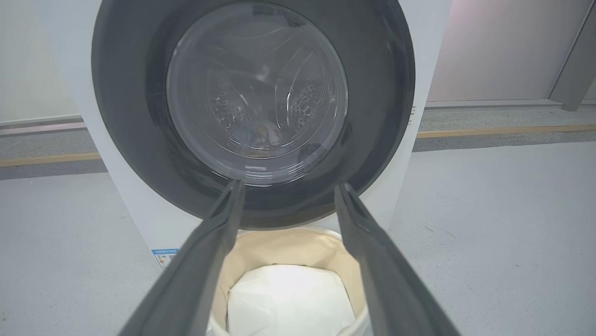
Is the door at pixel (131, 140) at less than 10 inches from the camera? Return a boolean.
False
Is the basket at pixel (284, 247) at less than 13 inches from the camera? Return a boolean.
False
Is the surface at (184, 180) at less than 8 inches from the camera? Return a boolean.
False
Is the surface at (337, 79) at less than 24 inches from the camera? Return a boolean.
True
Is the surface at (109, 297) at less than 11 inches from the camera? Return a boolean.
False
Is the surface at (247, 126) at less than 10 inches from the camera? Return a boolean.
False
